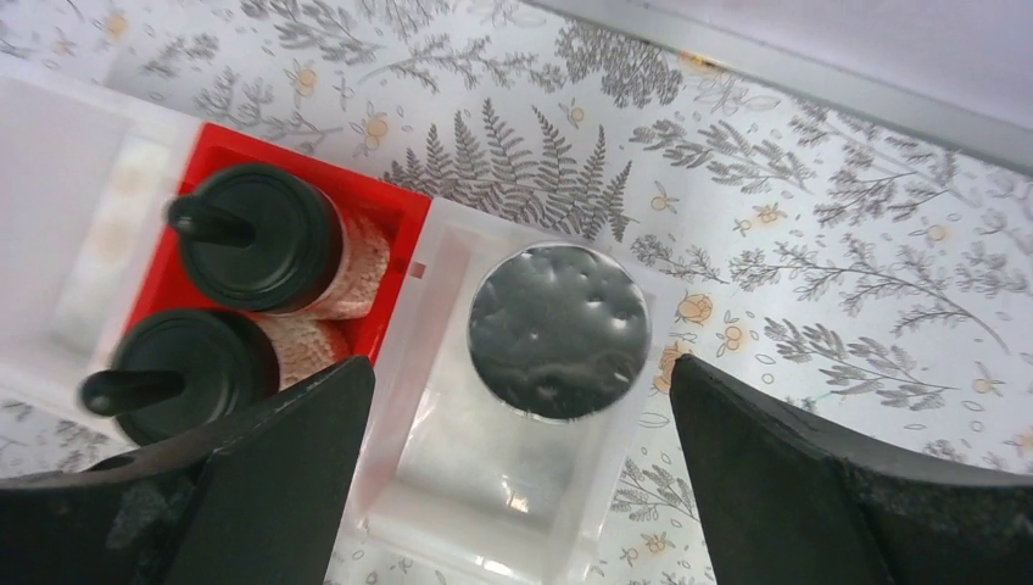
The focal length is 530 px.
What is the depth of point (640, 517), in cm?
30.4
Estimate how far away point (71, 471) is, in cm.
33.0
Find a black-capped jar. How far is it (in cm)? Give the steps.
Pixel: (285, 255)
Opposite edges: (267, 312), (287, 174)
Span in the image = √((287 - 267)² + (312 - 174)²) = 139 px
Physical span ≈ 5.7 cm
Distance = focal length × physical span / span in the image = 530 × 5.7 / 139 = 21.7 cm
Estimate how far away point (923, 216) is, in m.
0.304
